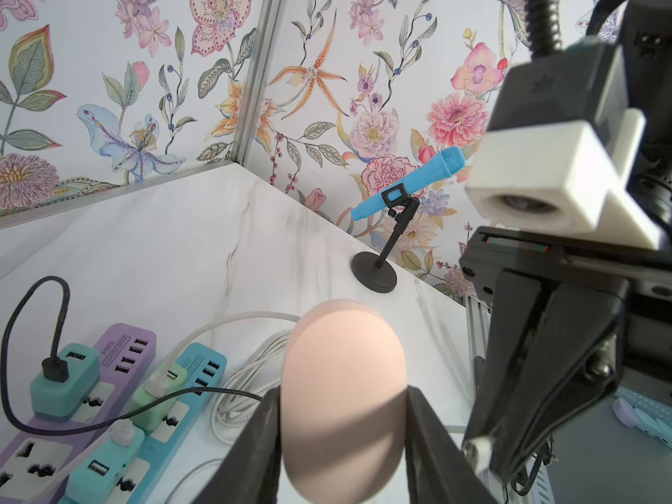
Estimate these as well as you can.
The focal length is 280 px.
[request] Is the strips located at [204, 367] farther from the camera than point [421, 452]? True or false?
[reply] true
[request] What distance separates point [322, 255] from the strips located at [204, 367]?
[reply] 34 centimetres
[request] If I drew a straight line from point [507, 452] to point [356, 443], how long would it be?
[reply] 8 centimetres
[request] Distance, point [129, 277] to point [421, 452]?
[reply] 45 centimetres
[request] Estimate the distance between the camera and point [442, 55].
[reply] 57 centimetres
[request] Work out how far point [321, 366] is from point [442, 55].
[reply] 68 centimetres
